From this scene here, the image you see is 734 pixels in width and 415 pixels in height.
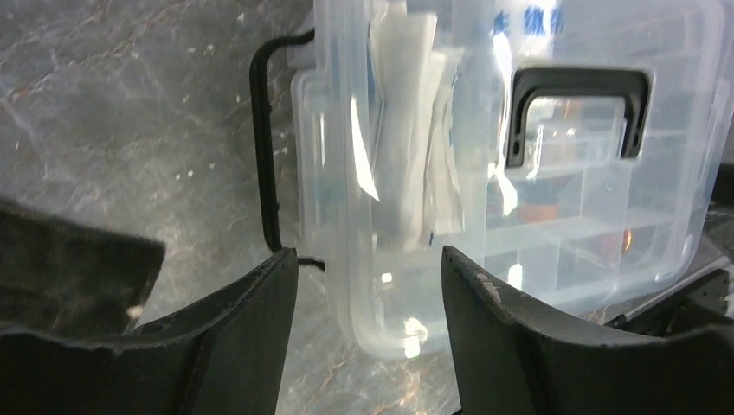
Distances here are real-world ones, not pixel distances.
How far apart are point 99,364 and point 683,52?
0.250 metres

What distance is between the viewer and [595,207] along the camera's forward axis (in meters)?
0.185

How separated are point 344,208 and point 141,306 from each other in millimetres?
180

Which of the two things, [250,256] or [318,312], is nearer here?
[250,256]

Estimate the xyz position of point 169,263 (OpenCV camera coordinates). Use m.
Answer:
(-0.131, 0.035, 0.240)

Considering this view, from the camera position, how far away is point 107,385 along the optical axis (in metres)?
0.045

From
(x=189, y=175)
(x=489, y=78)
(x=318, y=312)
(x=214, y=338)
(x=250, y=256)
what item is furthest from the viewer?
(x=318, y=312)

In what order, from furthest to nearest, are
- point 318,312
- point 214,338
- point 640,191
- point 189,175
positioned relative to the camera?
point 318,312, point 189,175, point 640,191, point 214,338

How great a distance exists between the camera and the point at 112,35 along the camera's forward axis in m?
0.205

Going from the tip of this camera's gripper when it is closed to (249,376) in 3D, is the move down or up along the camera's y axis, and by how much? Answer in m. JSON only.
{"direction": "down", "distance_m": 0.020}

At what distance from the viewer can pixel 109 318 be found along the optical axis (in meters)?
0.227

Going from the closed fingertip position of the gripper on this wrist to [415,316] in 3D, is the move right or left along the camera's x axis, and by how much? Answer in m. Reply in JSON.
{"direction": "right", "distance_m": 0.020}

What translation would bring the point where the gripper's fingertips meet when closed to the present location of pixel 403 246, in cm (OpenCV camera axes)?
(1.4, -0.3, 0.0)

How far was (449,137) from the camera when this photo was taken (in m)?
0.143

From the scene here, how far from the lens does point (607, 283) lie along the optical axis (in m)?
0.201

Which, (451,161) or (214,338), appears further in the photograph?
(451,161)

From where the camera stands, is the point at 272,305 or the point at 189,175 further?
the point at 189,175

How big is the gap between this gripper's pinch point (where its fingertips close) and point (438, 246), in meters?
0.030

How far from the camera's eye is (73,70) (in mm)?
202

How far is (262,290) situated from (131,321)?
0.628ft

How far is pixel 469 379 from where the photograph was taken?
0.101 metres

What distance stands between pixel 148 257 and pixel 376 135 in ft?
0.594

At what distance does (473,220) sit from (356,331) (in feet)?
0.217

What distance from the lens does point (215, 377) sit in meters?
0.068

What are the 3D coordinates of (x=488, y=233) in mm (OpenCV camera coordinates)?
(50, 11, 162)

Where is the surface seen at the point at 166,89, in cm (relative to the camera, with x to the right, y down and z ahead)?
(-12.2, -7.0, 21.9)

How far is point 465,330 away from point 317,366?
22.1cm
